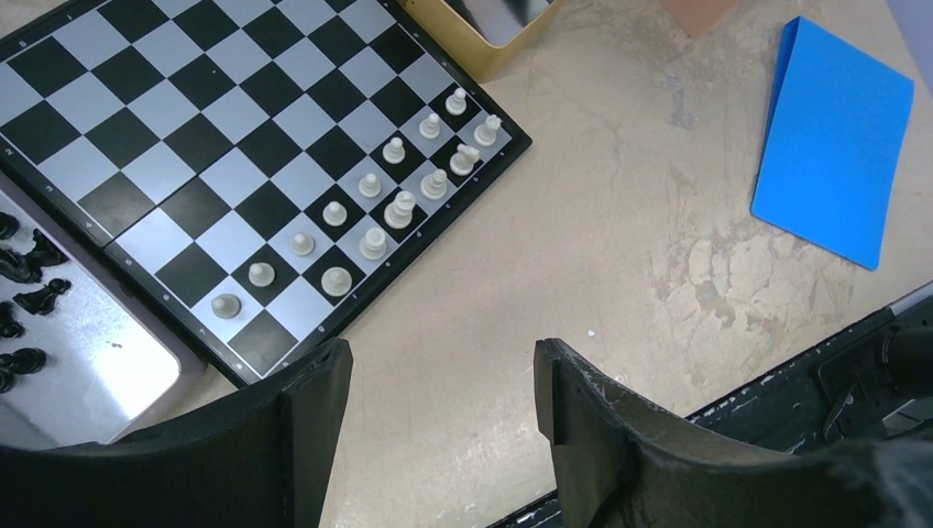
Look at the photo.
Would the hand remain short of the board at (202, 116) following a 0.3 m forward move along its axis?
no

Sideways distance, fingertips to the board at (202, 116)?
Approximately 7.0 in to the left.

